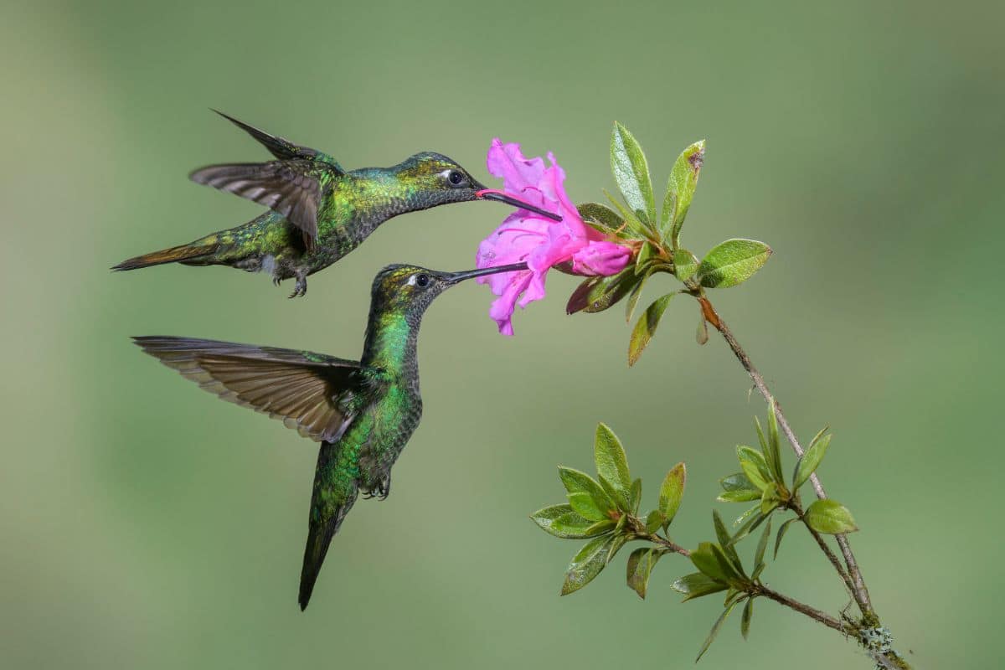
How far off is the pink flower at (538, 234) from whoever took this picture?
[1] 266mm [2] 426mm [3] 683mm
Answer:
2
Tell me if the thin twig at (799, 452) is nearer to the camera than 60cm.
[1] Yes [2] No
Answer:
1
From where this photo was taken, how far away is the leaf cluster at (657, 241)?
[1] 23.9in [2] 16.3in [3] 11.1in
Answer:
2
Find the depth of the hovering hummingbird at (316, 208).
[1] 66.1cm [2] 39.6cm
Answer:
2
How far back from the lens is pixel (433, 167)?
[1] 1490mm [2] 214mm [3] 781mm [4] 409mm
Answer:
4
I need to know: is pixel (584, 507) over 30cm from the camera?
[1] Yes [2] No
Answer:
1
